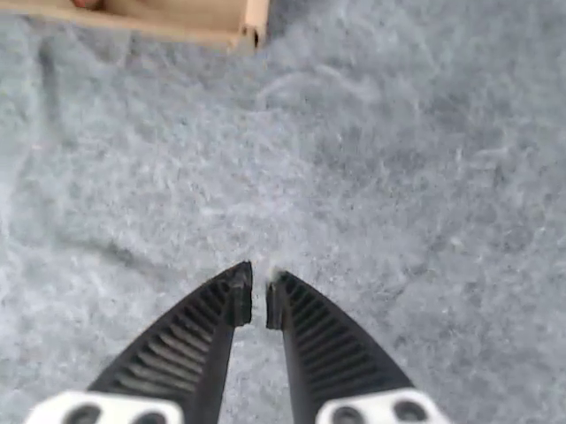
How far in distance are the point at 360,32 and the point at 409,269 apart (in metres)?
0.10

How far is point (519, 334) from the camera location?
17.6cm

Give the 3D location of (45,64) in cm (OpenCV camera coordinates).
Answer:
(-9.3, -5.6, 15.1)

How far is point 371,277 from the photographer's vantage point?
0.17 meters

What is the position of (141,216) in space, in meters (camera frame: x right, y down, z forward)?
(-0.061, 0.002, 0.164)

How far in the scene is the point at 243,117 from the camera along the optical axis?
6.11 inches

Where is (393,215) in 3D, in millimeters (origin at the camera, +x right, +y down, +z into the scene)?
(43, 1, 164)

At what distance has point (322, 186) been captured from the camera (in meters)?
0.16

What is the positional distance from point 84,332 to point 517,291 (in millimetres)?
188

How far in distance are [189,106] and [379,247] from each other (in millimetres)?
96

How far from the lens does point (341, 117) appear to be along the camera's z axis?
155mm

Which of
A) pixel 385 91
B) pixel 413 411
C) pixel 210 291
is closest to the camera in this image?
pixel 413 411

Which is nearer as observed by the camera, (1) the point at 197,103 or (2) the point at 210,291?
(2) the point at 210,291

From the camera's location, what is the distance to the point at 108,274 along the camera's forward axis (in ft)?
0.55

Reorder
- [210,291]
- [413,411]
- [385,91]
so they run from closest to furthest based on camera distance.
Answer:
[413,411] < [210,291] < [385,91]

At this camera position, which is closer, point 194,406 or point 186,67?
point 194,406

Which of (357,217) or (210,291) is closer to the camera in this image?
(210,291)

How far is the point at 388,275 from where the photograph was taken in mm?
170

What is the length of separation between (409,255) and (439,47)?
8.2 cm

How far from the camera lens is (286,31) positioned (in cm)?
14.8

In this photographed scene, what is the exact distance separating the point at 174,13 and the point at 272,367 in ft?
0.49

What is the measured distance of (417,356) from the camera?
0.18 meters

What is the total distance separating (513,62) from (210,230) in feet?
0.44
